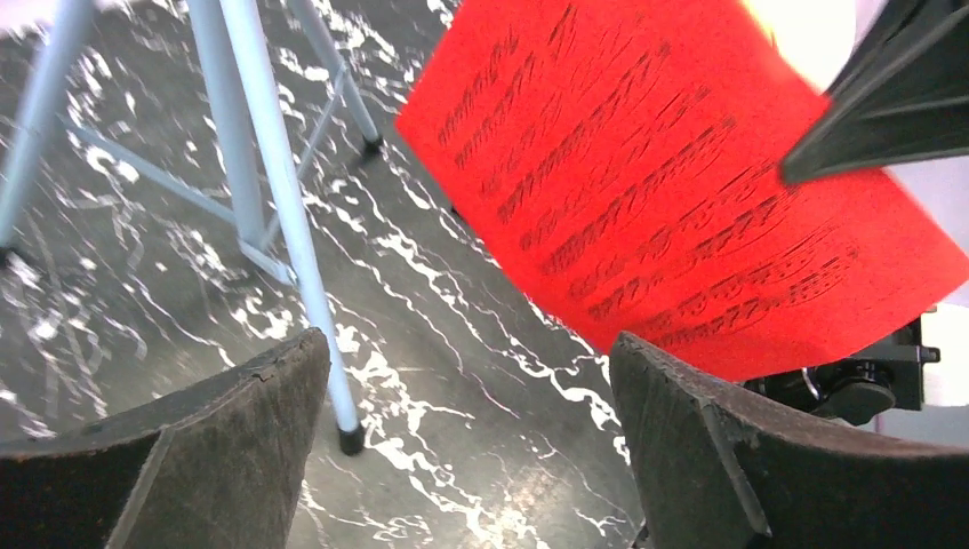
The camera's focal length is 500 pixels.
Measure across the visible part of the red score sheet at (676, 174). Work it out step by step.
Real size ≈ 19.1 cm
Opposite edges: (535, 301), (792, 71)
Size in pixels = √((792 - 535)² + (301 - 71)²) = 345 px
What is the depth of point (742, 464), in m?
0.08
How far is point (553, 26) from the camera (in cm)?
24.0
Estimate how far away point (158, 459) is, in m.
0.07
